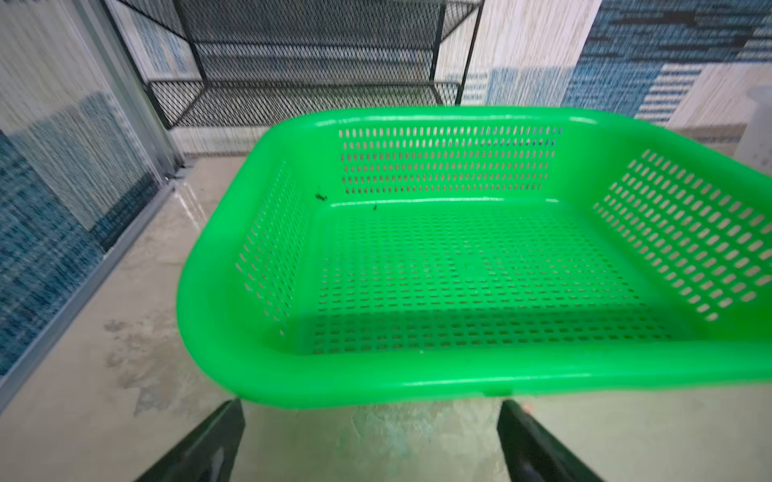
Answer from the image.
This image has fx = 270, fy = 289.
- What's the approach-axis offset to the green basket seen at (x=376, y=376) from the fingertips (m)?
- About 0.006 metres, forward only.
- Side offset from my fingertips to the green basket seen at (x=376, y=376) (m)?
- 0.003 metres to the right, approximately.
